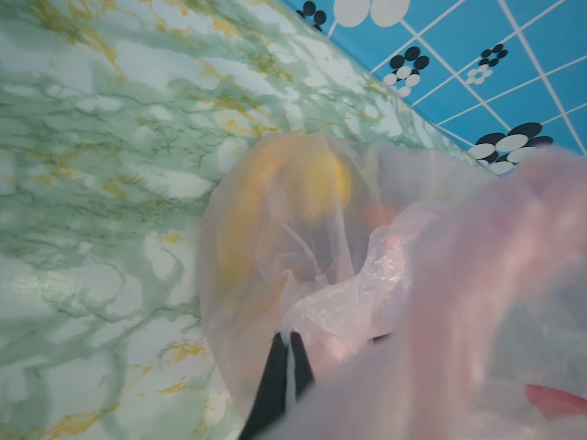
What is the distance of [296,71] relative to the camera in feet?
1.060

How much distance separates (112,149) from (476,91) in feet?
1.961

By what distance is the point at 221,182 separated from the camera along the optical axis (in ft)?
0.758

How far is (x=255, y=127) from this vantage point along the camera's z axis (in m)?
0.268

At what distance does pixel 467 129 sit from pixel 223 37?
1.801 feet

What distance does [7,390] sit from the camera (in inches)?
5.44

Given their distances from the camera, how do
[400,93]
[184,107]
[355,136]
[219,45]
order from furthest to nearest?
[400,93] > [355,136] > [219,45] > [184,107]

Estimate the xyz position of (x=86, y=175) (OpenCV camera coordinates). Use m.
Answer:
(-0.156, -0.031, 0.176)

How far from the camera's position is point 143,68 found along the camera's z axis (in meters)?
0.214

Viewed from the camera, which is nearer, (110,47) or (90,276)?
(90,276)

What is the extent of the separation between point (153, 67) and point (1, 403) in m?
0.248

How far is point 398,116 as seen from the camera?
43.9cm

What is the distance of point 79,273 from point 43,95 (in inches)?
5.02

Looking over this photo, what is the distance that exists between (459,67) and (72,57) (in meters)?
0.552

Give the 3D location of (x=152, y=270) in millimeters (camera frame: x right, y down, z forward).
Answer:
(-110, 36, 188)

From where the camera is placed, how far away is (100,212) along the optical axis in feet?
0.579

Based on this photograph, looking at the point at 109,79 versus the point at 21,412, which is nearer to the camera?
the point at 21,412

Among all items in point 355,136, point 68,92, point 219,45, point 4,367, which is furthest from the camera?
point 355,136

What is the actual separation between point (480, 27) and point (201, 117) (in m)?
0.444

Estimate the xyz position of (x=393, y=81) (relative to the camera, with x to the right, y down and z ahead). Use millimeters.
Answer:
(192, -251, 475)

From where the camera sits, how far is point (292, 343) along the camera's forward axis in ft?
0.249

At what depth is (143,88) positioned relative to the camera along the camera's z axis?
210mm

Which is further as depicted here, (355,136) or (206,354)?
(355,136)
